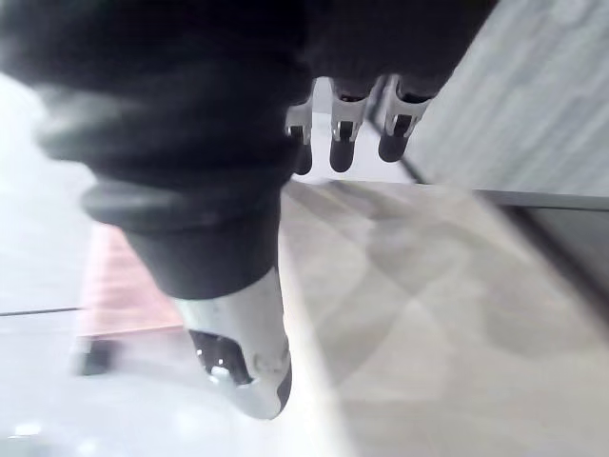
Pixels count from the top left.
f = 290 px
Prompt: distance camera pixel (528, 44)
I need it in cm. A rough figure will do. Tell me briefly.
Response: About 72 centimetres.

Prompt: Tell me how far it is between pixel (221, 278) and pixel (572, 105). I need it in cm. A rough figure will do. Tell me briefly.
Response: Estimated: 91 centimetres.

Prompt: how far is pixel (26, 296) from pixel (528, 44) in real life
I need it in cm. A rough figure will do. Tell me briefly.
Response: 136 centimetres

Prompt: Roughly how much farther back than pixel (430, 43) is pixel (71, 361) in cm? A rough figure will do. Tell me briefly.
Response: 50 centimetres farther.

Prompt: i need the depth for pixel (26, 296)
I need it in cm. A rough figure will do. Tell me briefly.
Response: 64 centimetres, roughly.

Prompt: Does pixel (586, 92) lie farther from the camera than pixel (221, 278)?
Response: Yes.

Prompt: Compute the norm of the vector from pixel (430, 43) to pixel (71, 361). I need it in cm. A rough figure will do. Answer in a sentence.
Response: I get 75 centimetres.

